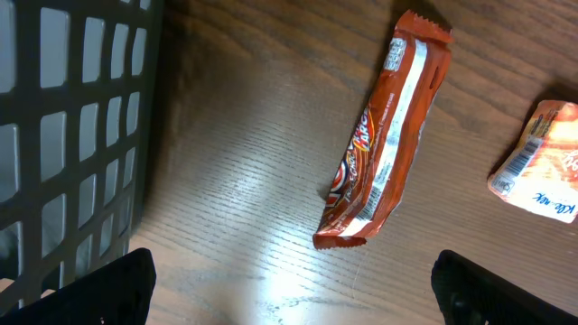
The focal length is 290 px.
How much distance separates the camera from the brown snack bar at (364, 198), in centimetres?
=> It's about 21.0 centimetres away.
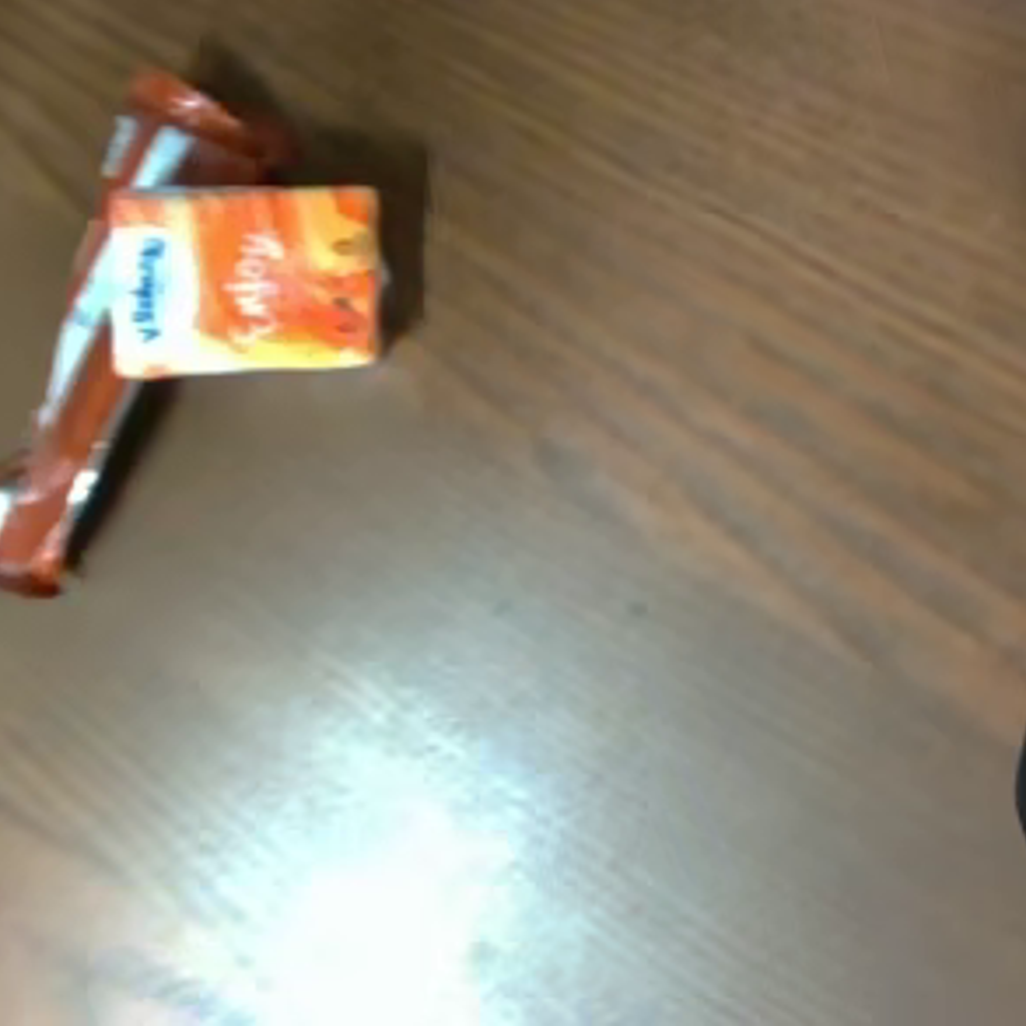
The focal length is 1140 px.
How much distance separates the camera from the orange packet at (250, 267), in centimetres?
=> It's about 31.3 centimetres away.
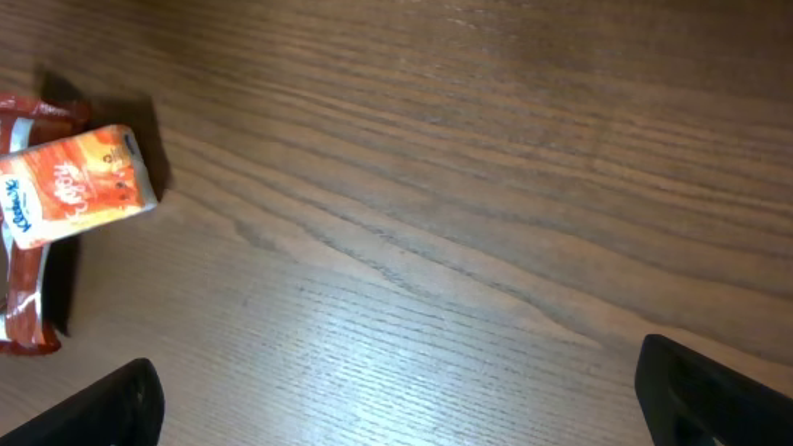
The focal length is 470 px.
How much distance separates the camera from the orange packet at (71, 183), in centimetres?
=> It's about 25.6 centimetres away.
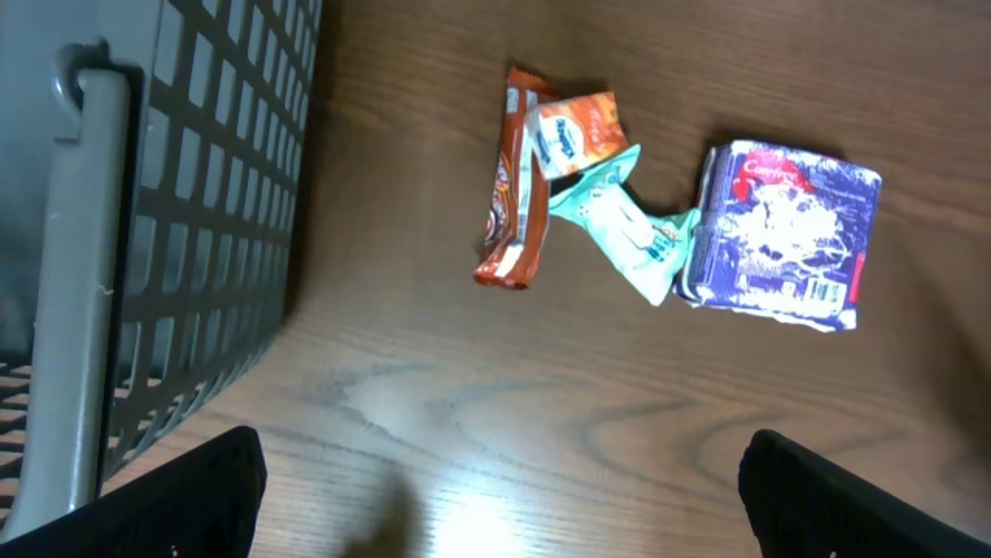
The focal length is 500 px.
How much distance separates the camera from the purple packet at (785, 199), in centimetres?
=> It's about 36.3 centimetres away.
